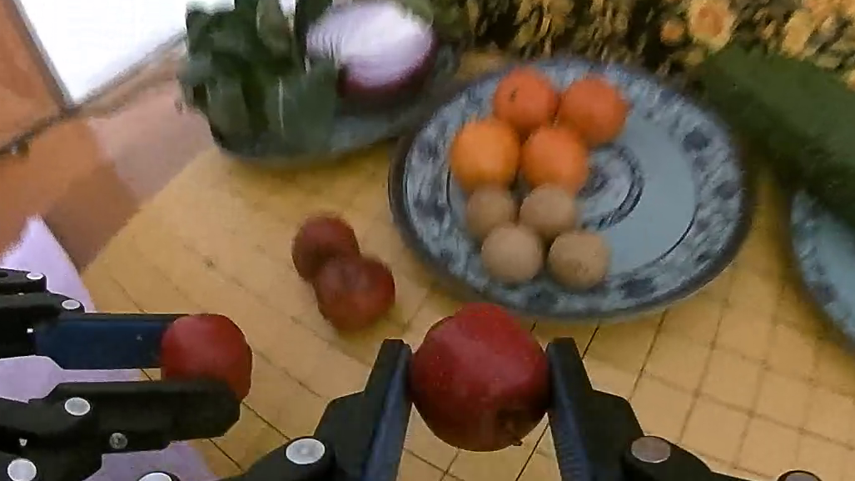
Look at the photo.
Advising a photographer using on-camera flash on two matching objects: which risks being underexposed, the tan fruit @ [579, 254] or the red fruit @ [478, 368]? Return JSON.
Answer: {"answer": "the tan fruit"}
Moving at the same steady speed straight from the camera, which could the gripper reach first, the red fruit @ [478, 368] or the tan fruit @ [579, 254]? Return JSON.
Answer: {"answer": "the red fruit"}
